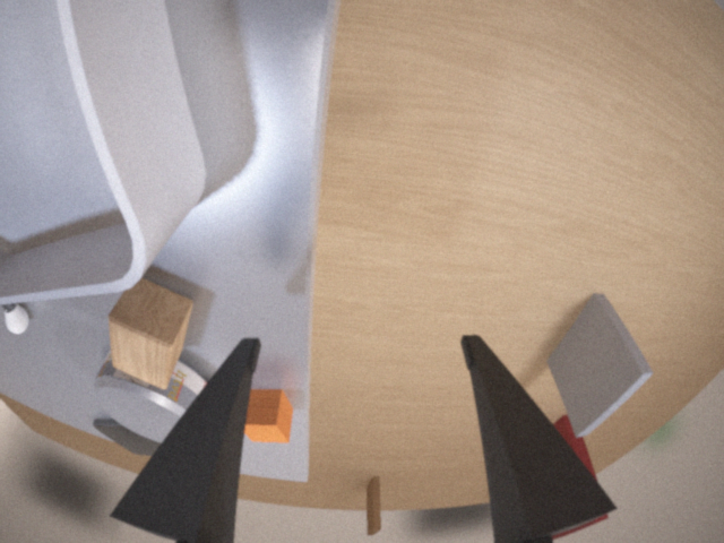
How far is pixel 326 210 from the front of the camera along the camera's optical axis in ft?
3.49

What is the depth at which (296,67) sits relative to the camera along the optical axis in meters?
0.09

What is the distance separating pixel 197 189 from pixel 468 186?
1.01 meters

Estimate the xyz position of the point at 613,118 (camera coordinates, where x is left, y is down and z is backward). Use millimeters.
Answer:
(-833, -507, -826)

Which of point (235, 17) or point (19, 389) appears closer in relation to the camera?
point (235, 17)

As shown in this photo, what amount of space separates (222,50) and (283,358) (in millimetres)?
153

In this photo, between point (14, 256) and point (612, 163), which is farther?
point (612, 163)

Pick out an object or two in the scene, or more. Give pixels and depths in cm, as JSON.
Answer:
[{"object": "can", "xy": [146, 399], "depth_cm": 15.6}, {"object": "cube", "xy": [268, 416], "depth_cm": 18.7}, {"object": "bulb", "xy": [16, 318], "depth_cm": 15.1}, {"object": "block", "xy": [148, 332], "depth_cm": 12.8}]

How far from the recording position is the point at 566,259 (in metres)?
1.19

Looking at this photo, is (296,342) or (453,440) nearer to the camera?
(296,342)

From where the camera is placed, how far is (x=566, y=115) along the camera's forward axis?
0.84 m

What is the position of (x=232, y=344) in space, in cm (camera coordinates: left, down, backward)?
(7.2, 4.0, -17.6)

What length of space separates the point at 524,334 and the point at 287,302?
1.55 metres

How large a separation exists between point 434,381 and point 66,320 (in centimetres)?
169.4

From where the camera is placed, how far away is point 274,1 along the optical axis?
7.9 cm

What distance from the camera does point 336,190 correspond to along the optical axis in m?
1.02

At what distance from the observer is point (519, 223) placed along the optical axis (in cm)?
108.9

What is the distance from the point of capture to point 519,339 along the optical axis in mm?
1479
